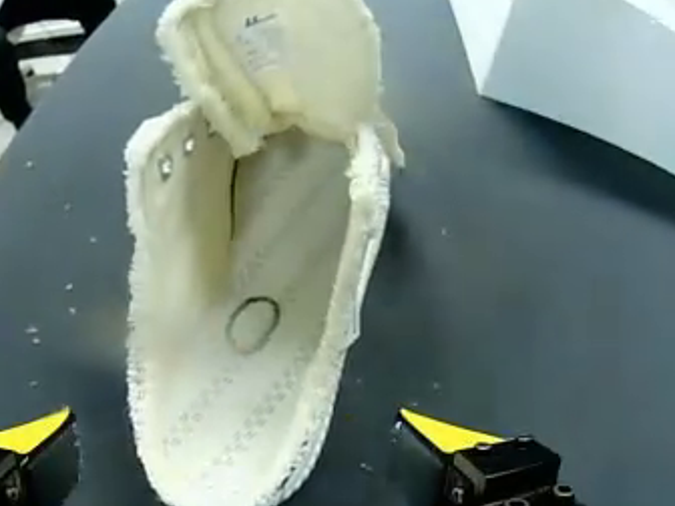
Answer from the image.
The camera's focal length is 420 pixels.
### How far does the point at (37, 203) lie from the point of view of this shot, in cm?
Around 22.8 centimeters.

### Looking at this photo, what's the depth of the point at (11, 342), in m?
Around 0.179 meters.

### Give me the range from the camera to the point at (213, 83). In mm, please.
Around 157 millimeters.

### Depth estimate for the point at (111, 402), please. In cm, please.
Around 17.6 centimeters.

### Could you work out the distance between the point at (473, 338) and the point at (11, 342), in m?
Around 0.257 meters.

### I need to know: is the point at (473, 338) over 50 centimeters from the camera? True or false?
False.

